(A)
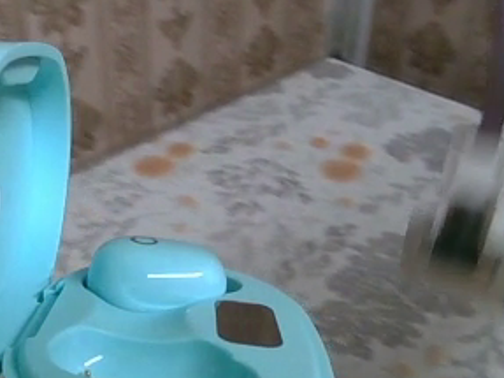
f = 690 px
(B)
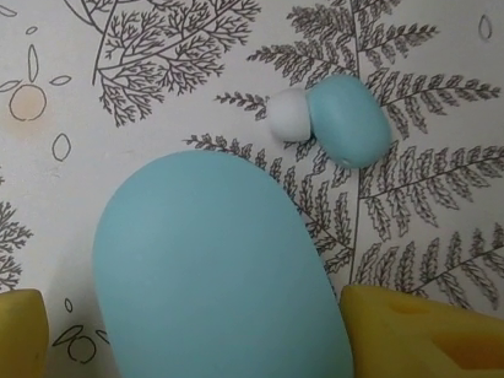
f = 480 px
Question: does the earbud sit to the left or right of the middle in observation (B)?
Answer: right

